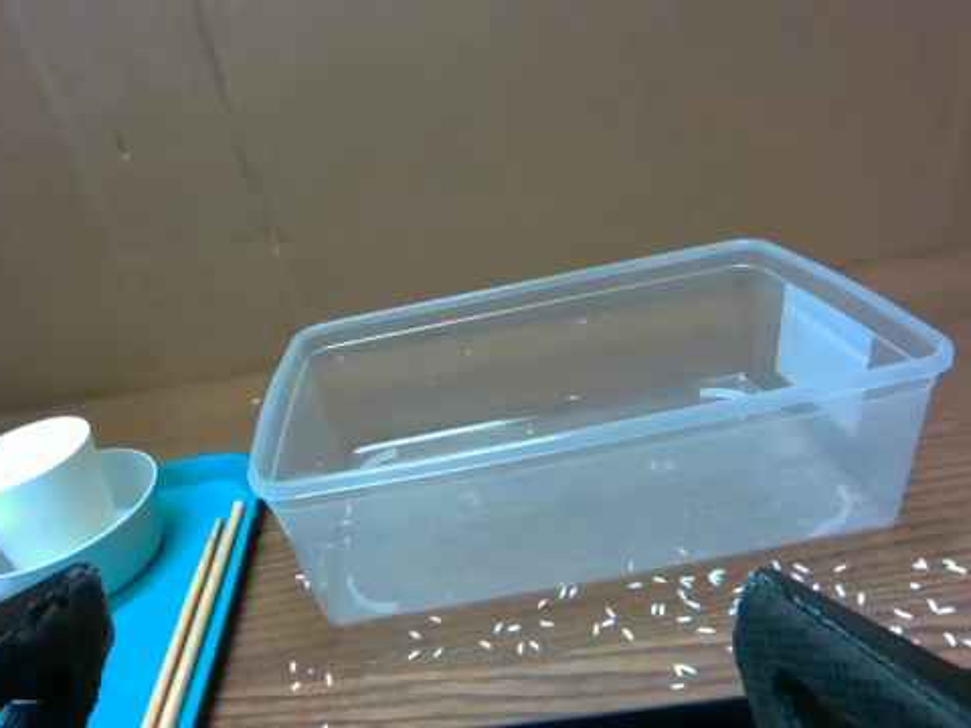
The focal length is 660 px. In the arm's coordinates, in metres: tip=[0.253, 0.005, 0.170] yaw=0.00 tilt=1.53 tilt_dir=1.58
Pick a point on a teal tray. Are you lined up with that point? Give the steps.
Teal tray: at (203, 484)
Spot straight below the gripper: below the picture
Error right in the picture ≈ -0.202 m
Error up in the picture ≈ 0.317 m
Picture right, in the arm's axes = (cos(yaw), sin(yaw)) = (cos(0.00), sin(0.00)) = (1.000, 0.000)
Picture up, in the arm's axes = (-sin(yaw), cos(yaw)) = (0.000, 1.000)
Move = error right × picture right + error up × picture up = -0.202 × (1.000, 0.000) + 0.317 × (0.000, 1.000) = (-0.202, 0.317) m
Goal = tip + move = (0.253, 0.005) + (-0.202, 0.317) = (0.051, 0.322) m
Distance to move = √((-0.202)² + 0.317²) = 0.376 m
Lined up (within 0.02 m)? 0.376 ≥ 0.02, so no
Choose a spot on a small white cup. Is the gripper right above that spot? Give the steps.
Small white cup: at (31, 486)
Spot straight below the gripper: below the picture
Error right in the picture ≈ -0.238 m
Error up in the picture ≈ 0.214 m
Picture right, in the arm's axes = (cos(yaw), sin(yaw)) = (cos(0.00), sin(0.00)) = (1.000, 0.000)
Picture up, in the arm's axes = (-sin(yaw), cos(yaw)) = (0.000, 1.000)
Move = error right × picture right + error up × picture up = -0.238 × (1.000, 0.000) + 0.214 × (0.000, 1.000) = (-0.238, 0.214) m
Goal = tip + move = (0.253, 0.005) + (-0.238, 0.214) = (0.015, 0.219) m
Distance to move = √((-0.238)² + 0.214²) = 0.320 m
Lined up (within 0.02 m)? 0.320 ≥ 0.02, so no
